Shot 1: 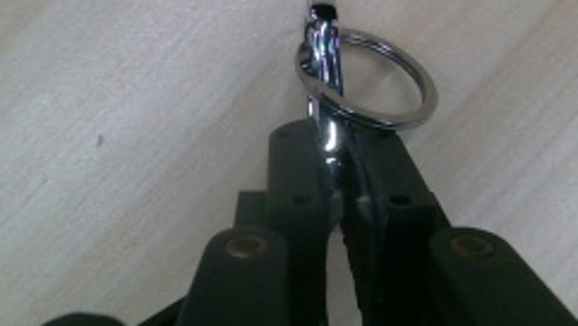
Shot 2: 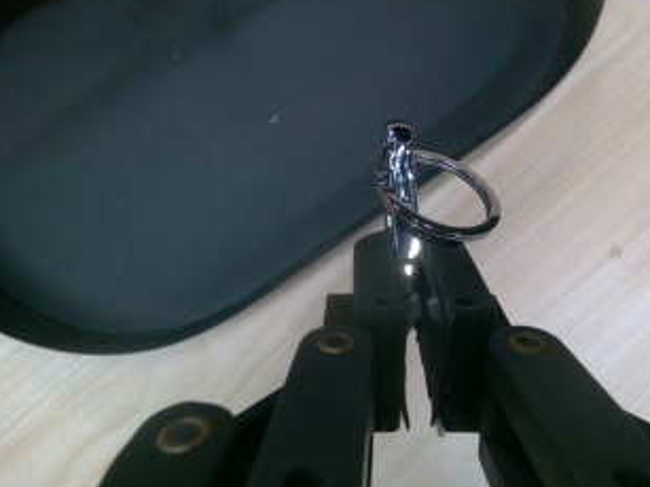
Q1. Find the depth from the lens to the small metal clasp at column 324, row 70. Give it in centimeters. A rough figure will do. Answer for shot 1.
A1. 11

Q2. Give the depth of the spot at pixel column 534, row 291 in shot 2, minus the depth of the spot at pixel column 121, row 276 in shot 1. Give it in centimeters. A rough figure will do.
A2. 9

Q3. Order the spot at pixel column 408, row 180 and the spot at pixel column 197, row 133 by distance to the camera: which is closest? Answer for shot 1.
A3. spot at pixel column 408, row 180

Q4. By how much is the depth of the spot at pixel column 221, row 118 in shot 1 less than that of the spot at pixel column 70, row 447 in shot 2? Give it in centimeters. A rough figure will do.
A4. 9

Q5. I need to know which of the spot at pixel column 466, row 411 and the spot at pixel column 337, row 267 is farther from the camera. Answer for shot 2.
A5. spot at pixel column 337, row 267

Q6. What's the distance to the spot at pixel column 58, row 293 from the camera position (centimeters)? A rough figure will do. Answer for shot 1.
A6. 12

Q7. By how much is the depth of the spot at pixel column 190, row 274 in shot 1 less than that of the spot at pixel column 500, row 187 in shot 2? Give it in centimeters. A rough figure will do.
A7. 9

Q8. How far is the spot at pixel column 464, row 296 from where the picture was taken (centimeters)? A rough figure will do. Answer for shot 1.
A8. 6

